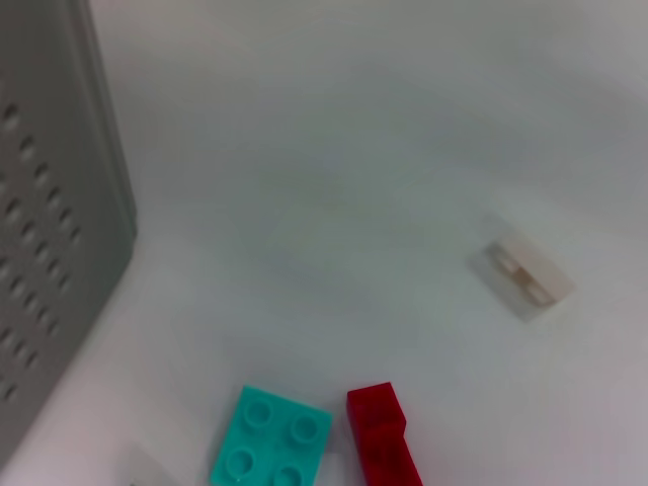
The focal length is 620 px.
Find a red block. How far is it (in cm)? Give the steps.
Position in the image: (383, 435)
Edge pixels: (357, 445), (404, 433)
Apparent span = sqrt((404 - 357)^2 + (445 - 433)^2) = 49 px
Physical span ≈ 1.6 cm
Depth = focal length * physical span / apparent span = 620 * 1.6 / 49 = 20.2 cm
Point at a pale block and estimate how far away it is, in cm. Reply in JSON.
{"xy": [521, 276], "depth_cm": 23.9}
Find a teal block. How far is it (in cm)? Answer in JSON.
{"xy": [270, 439], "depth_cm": 19.8}
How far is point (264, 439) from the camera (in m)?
0.197
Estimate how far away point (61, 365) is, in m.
0.194
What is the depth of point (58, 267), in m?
0.167
